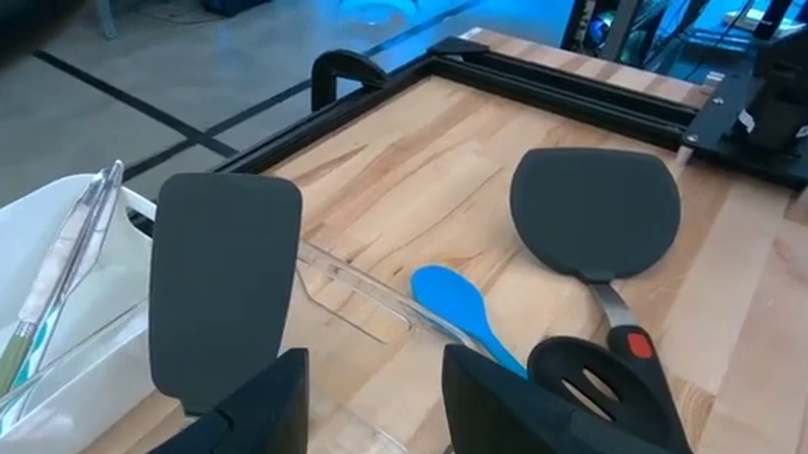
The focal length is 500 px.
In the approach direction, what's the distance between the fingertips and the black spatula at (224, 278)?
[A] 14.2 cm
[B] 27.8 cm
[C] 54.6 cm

A

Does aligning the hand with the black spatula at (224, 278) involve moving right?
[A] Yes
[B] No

B

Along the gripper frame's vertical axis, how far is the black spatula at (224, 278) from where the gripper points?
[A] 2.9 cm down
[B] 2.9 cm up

A

